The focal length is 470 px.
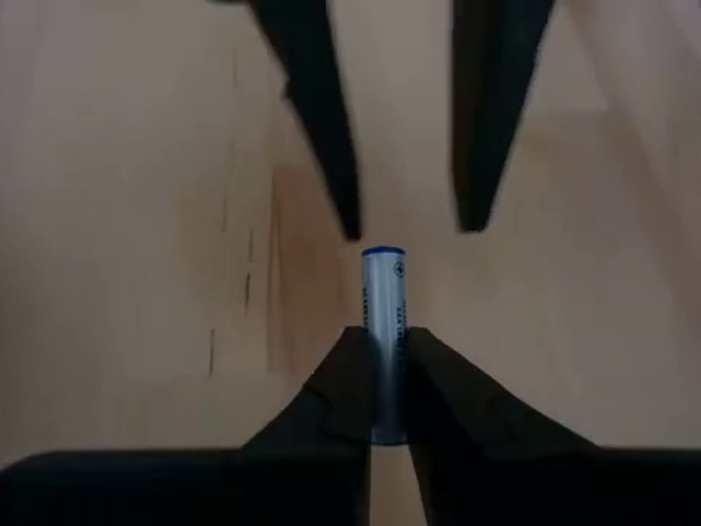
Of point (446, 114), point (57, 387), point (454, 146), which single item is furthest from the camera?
point (446, 114)

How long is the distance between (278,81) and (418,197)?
7.5cm

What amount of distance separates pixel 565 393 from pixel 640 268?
0.174 ft

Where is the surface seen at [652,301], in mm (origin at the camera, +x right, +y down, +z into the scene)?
(96, 12, 152)

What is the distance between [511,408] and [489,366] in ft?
0.244

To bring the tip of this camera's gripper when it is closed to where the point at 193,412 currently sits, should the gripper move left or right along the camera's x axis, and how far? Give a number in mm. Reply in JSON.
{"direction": "left", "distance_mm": 51}

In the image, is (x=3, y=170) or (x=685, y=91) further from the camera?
(x=685, y=91)

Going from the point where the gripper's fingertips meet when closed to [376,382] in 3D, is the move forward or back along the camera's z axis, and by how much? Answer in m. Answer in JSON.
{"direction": "back", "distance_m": 0.019}

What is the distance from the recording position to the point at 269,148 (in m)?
0.171

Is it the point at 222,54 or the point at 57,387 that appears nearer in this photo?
the point at 57,387

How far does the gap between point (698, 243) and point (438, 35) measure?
0.420ft

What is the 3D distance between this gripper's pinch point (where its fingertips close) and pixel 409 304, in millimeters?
39

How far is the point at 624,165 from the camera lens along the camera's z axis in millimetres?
176

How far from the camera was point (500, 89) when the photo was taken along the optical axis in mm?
94

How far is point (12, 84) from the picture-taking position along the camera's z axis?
0.178m

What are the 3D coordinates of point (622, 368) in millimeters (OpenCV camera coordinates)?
(81, 32, 141)

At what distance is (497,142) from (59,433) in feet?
0.431

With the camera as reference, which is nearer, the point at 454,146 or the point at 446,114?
the point at 454,146

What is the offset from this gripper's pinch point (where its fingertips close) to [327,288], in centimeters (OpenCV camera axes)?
(-1.5, -1.2, 3.8)

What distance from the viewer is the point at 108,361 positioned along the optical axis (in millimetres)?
133

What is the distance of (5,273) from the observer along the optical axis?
143mm

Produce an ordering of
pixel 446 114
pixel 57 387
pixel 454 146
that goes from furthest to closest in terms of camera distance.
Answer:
pixel 446 114
pixel 57 387
pixel 454 146

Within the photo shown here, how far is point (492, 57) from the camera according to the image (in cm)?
9.2

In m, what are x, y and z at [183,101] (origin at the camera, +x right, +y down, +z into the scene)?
(-0.064, -0.061, 0.179)

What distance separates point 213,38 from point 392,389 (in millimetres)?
169

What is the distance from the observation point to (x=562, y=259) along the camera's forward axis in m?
0.157

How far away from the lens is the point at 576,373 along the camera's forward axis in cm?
14.0
